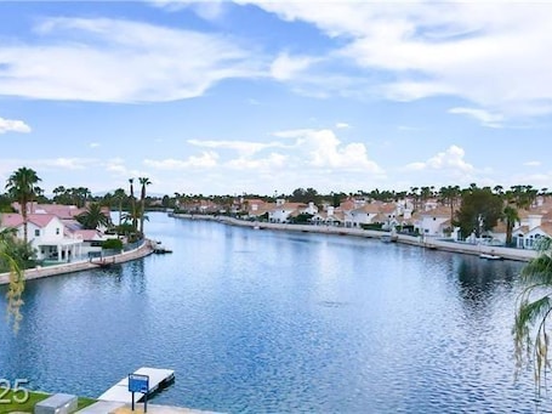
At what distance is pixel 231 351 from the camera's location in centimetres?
3087

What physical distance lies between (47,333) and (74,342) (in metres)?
3.15

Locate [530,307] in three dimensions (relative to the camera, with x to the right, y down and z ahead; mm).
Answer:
(5386, 2130, 13057)

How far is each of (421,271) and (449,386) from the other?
143 feet

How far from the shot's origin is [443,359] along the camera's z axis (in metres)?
29.7

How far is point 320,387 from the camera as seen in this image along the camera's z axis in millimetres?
25267

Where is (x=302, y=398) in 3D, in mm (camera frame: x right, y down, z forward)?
(1033, 7441, 23885)

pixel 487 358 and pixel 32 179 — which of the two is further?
pixel 32 179

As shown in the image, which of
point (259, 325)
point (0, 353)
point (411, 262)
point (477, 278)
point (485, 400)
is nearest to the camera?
point (485, 400)

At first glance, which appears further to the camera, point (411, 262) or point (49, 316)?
point (411, 262)

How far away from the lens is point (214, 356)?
2980 cm

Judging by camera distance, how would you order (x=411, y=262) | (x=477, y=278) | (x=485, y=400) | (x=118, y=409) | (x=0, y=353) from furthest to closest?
(x=411, y=262), (x=477, y=278), (x=0, y=353), (x=485, y=400), (x=118, y=409)

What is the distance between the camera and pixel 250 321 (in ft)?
128

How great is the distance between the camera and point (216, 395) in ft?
78.9

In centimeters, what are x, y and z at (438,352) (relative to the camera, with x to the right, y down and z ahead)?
(823, 738, 3123)

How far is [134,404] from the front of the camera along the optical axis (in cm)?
1806

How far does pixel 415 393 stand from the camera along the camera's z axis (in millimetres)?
24566

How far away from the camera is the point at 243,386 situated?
82.6ft

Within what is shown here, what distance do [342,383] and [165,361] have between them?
842cm

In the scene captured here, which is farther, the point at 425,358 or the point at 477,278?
the point at 477,278

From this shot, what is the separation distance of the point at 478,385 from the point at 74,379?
664 inches

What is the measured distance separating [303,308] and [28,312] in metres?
18.6

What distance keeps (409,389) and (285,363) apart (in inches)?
243
